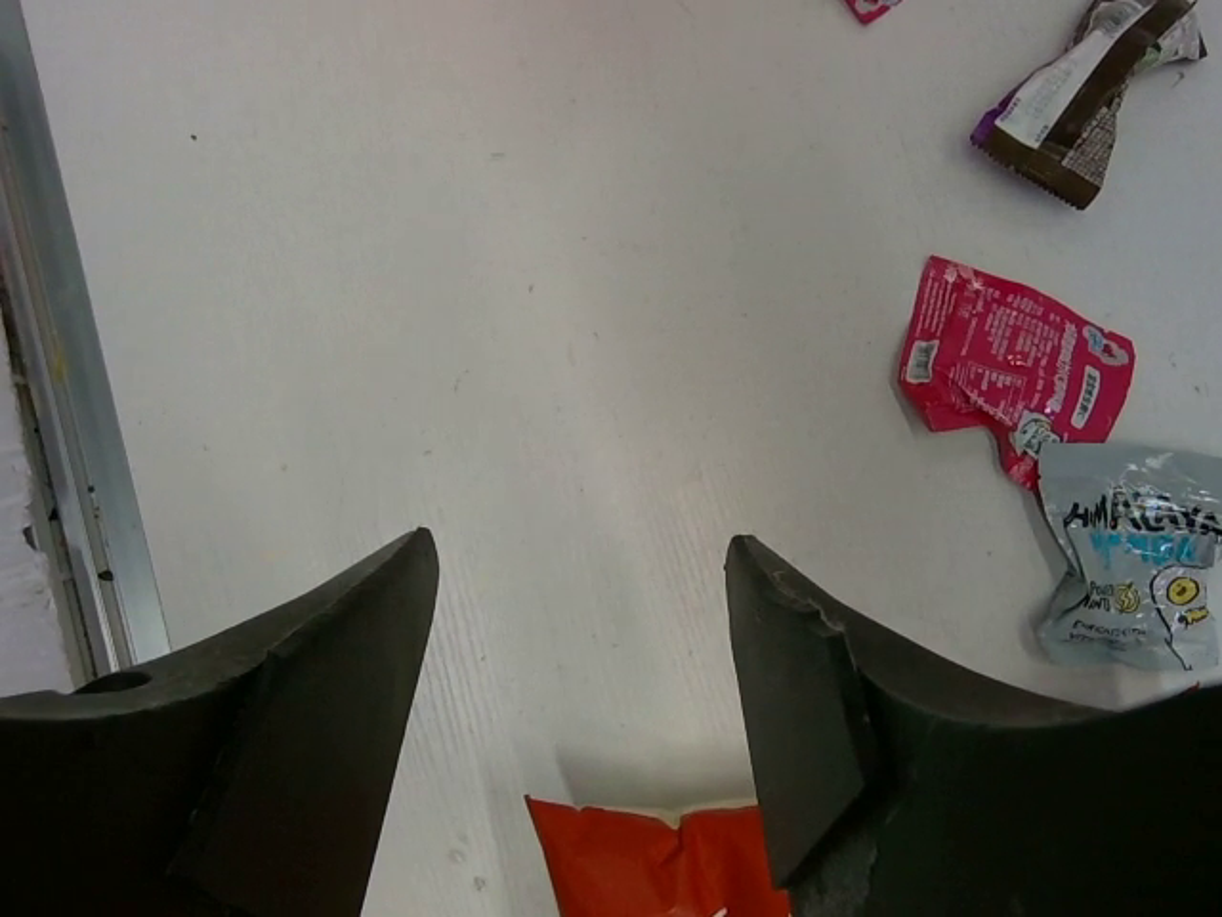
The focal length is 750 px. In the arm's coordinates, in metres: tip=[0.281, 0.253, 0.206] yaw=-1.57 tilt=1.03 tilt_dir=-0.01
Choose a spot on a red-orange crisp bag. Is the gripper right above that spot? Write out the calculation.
Red-orange crisp bag: pixel (617, 864)
Going straight down, the gripper lands at: (590, 565)
Error right in the picture ≈ 0.012 m
Error up in the picture ≈ -0.108 m
Picture right, in the arm's axes = (cos(yaw), sin(yaw)) = (cos(-1.57), sin(-1.57)) = (0.001, -1.000)
Picture up, in the arm's axes = (-sin(yaw), cos(yaw)) = (1.000, 0.001)
Move = error right × picture right + error up × picture up = 0.012 × (0.001, -1.000) + (-0.108) × (1.000, 0.001) = (-0.108, -0.012) m
New position = tip + move = (0.281, 0.253) + (-0.108, -0.012) = (0.173, 0.241) m
Length of the move = √((-0.108)² + (-0.012)²) = 0.109 m
Lined up (within 0.02 m)? 0.109 ≥ 0.02, so no
